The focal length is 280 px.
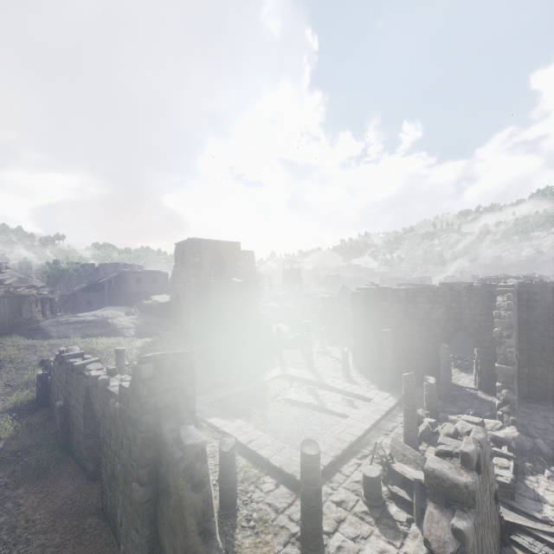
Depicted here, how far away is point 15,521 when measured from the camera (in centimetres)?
828

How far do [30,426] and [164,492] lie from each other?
40.7 ft

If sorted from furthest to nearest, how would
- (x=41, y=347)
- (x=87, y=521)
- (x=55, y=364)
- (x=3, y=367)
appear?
(x=41, y=347), (x=3, y=367), (x=55, y=364), (x=87, y=521)

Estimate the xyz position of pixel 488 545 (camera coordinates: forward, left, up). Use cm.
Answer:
(605, -462, -587)

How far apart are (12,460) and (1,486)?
162 cm

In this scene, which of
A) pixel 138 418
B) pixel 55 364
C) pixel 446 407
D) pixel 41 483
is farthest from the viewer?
pixel 446 407

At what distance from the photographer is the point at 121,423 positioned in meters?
6.50

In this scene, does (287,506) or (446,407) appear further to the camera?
(446,407)

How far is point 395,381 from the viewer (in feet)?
67.1

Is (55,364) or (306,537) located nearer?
(306,537)

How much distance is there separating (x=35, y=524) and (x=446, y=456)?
37.5 feet

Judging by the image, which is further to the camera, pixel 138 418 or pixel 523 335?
pixel 523 335

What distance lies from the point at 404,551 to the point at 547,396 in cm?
1472

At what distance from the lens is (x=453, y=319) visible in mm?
19109

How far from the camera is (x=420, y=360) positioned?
20547mm

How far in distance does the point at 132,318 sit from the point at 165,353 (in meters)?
28.0

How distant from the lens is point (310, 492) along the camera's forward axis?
665cm

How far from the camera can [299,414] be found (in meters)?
16.2

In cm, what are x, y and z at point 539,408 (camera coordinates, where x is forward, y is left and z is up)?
(1519, -1440, -719)

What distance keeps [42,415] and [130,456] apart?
1238 cm

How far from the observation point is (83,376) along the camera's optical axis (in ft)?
32.3

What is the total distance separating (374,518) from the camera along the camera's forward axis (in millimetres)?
8625

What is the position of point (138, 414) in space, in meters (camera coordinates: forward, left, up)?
(5.85, 2.91, -2.90)
